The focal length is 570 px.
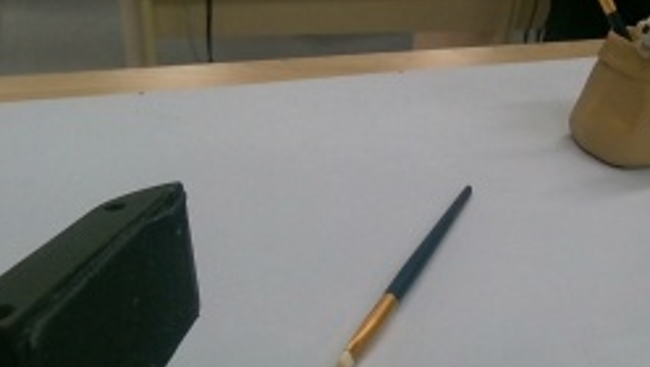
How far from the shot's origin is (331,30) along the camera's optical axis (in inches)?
68.82

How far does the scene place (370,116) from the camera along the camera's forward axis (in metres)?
0.397

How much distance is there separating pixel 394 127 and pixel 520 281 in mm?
162

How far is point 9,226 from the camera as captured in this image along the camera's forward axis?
26.9 cm

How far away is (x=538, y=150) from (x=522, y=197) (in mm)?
67

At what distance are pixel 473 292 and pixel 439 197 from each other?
0.077 metres

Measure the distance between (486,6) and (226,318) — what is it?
186.5 cm

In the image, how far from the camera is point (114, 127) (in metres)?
0.355

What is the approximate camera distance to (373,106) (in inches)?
16.22

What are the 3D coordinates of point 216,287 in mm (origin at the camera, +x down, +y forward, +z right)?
(42, 241, -43)

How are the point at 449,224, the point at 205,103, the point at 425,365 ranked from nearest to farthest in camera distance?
1. the point at 425,365
2. the point at 449,224
3. the point at 205,103

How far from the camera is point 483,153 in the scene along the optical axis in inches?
14.12

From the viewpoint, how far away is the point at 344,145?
0.356 m

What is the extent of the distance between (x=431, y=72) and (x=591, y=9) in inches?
44.99

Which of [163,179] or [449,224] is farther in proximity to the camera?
[163,179]

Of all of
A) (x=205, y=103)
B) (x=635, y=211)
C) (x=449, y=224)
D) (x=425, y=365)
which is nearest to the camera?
(x=425, y=365)

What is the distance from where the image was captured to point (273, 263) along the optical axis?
0.256 meters

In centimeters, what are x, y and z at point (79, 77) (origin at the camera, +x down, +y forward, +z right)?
(-8.0, 46.6, -18.2)

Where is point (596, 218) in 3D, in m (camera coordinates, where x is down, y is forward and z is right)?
(0.020, 0.298, 0.151)

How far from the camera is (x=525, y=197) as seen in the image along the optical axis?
1.032 ft

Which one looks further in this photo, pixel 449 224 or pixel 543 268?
pixel 449 224

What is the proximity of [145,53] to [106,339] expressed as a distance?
1665 mm

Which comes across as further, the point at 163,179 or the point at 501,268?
the point at 163,179
